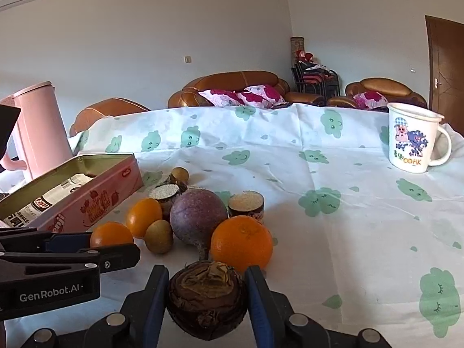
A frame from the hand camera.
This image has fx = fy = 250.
(1) Estimate the camera's range to the white cartoon mug.
Solution: 26.9 cm
(2) Estimate the camera's range to the small tan ball-shaped fruit near (x=159, y=242).
Solution: 21.0 cm
(3) Does the small tan ball-shaped fruit near (x=159, y=242) measure wider than 4.2 cm across?
Solution: no
